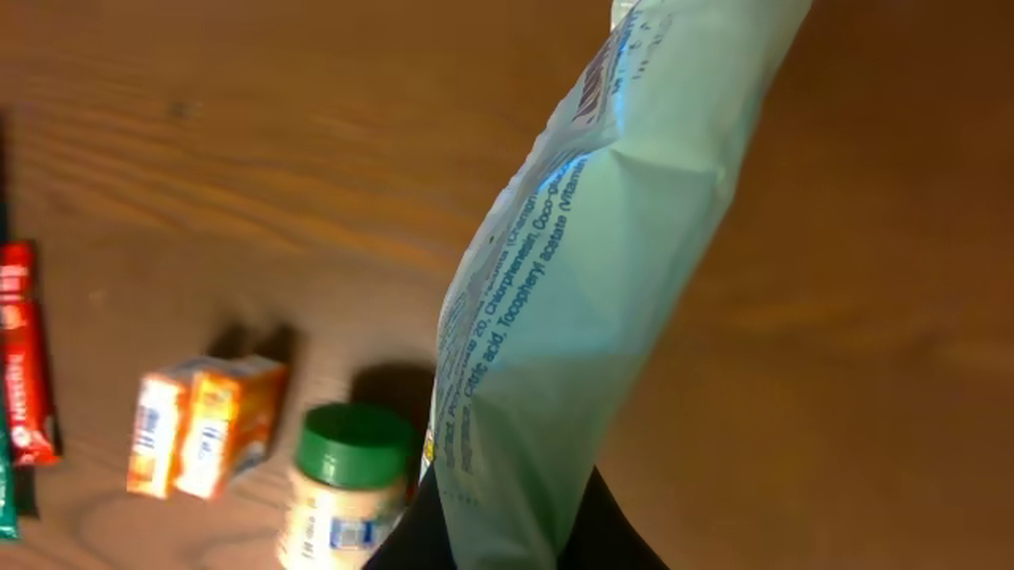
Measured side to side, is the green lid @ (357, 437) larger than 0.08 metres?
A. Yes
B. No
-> B. No
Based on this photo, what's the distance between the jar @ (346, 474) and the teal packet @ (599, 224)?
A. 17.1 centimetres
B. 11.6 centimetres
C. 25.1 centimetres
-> C. 25.1 centimetres
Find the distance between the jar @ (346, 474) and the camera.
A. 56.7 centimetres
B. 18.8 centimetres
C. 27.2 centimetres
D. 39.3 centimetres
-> C. 27.2 centimetres
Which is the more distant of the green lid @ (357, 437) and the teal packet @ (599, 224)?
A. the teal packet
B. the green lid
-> B. the green lid
